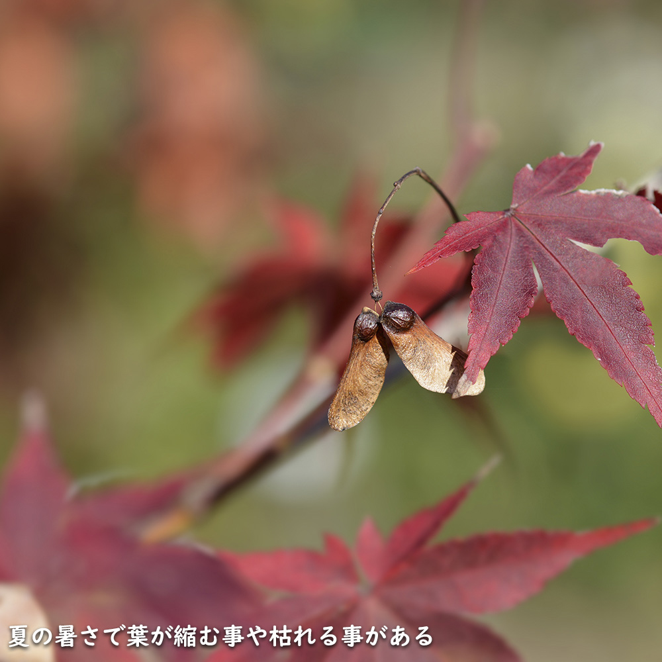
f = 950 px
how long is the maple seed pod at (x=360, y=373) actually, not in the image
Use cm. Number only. 1.6
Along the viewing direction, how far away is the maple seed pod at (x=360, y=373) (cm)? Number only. 12.8
